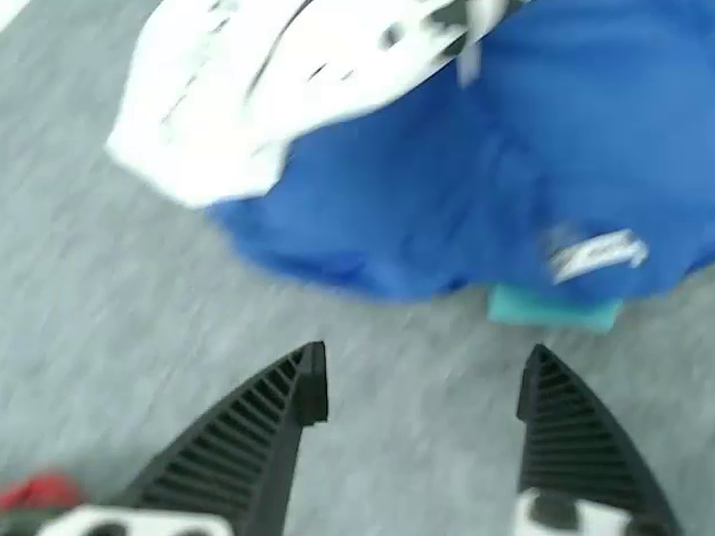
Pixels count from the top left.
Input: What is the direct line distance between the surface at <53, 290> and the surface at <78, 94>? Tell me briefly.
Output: The real-world distance between the surface at <53, 290> and the surface at <78, 94> is approximately 11.9 centimetres.
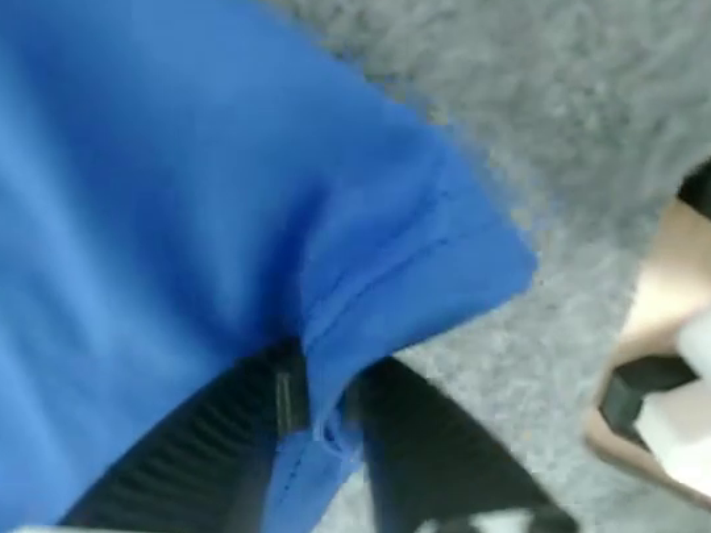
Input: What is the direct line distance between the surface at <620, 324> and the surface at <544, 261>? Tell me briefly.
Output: The real-world distance between the surface at <620, 324> and the surface at <544, 261> is approximately 2.3 centimetres.
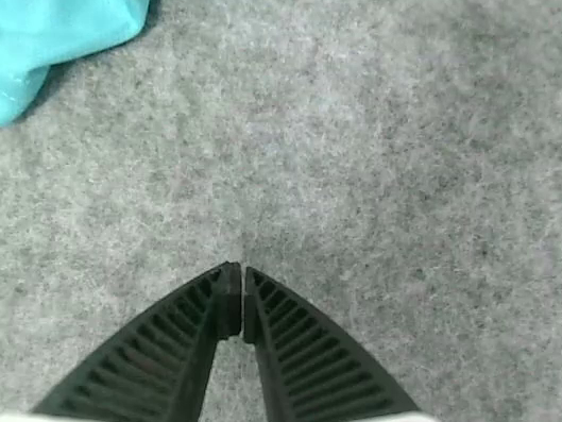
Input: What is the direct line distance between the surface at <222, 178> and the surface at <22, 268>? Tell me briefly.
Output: The real-world distance between the surface at <222, 178> and the surface at <22, 268> is approximately 6.1 centimetres.
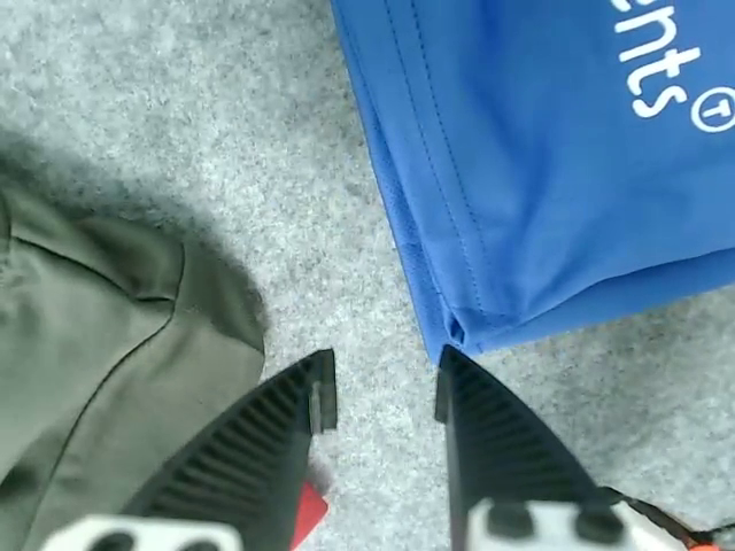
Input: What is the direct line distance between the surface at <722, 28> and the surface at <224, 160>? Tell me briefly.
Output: The real-world distance between the surface at <722, 28> and the surface at <224, 160> is approximately 15.2 centimetres.
